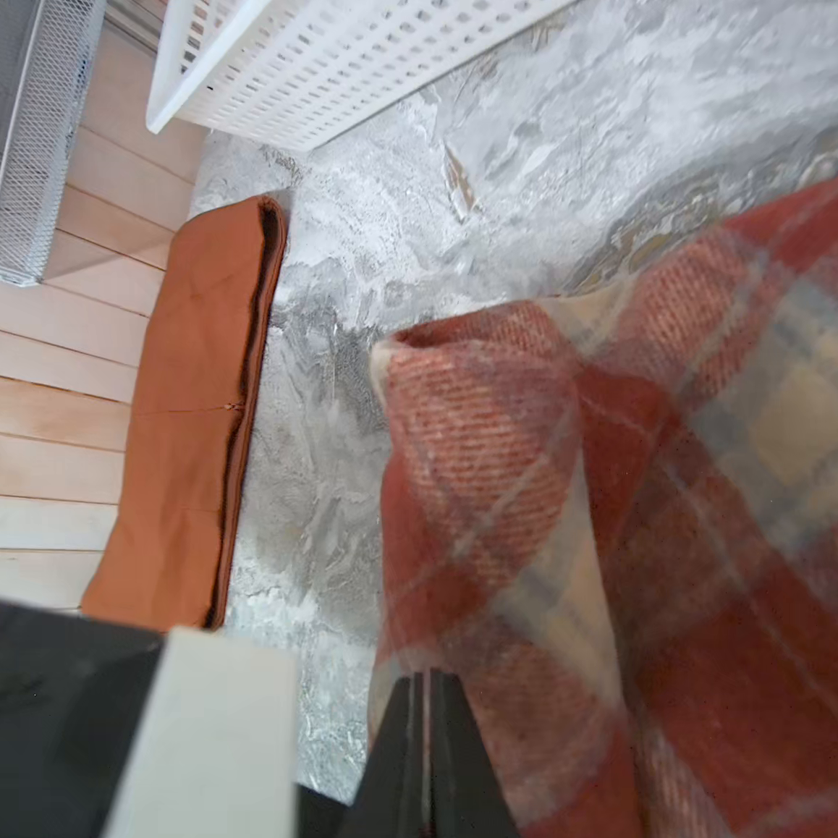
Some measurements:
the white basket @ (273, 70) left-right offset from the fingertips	Left: 9.3cm
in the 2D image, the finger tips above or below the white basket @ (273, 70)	Below
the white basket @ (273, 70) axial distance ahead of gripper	25.9cm
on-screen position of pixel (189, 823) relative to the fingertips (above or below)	Below
